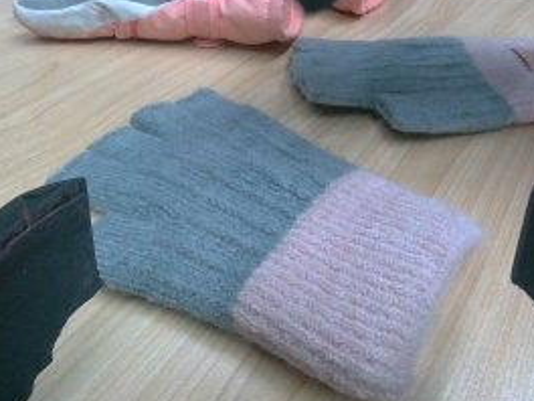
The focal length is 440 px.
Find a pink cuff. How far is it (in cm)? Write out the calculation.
Position in the image: (354, 282)
Edge pixels: (282, 242), (434, 318)
Size in pixels = √((434 − 282)² + (318 − 242)²) = 170 px
Physical size ≈ 5.1 cm
Distance from the camera = focal length × physical size / size in pixels = 440 × 5.1 / 170 = 13.2 cm
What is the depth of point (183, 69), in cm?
26.9
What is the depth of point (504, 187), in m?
0.19
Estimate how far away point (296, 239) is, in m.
0.15
